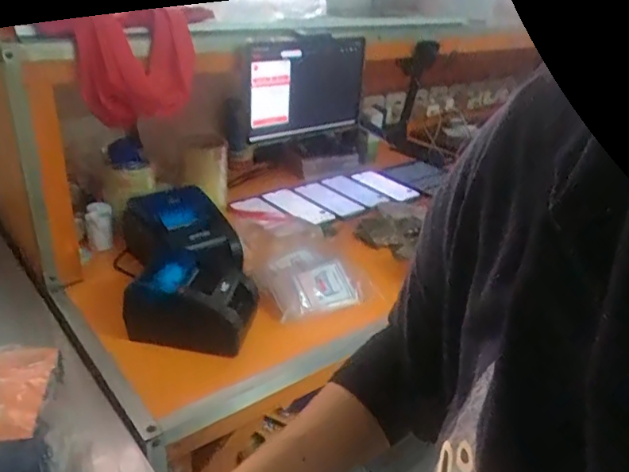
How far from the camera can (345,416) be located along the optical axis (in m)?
0.40

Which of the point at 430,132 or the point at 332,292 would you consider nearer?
the point at 332,292

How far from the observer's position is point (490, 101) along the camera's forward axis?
180.7cm

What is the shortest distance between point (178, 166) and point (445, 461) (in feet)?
3.13

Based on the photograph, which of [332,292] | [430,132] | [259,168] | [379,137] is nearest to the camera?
[332,292]

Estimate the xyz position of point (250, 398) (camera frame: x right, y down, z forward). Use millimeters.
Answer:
(-78, 199, 685)

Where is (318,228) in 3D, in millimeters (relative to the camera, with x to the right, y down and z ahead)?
(8, -14, 1050)

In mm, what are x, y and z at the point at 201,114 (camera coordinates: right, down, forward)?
(-200, -214, 990)

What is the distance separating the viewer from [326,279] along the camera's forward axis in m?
0.84

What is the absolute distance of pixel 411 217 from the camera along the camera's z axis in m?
1.12

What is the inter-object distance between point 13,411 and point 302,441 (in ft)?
0.80

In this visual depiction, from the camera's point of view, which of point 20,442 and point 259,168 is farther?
point 259,168

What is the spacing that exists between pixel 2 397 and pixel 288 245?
570 millimetres

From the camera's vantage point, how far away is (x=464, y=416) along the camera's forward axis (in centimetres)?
26.0

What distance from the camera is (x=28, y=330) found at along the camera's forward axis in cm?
87.7

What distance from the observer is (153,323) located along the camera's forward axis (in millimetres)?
705

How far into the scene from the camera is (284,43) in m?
0.93

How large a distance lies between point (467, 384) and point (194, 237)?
25.64 inches

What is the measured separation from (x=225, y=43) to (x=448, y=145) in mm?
972

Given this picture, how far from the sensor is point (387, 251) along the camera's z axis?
3.322 ft

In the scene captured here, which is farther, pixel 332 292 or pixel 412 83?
pixel 412 83

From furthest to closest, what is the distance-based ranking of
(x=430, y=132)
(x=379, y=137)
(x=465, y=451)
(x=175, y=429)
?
1. (x=430, y=132)
2. (x=379, y=137)
3. (x=175, y=429)
4. (x=465, y=451)

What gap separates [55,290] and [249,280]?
0.29 meters
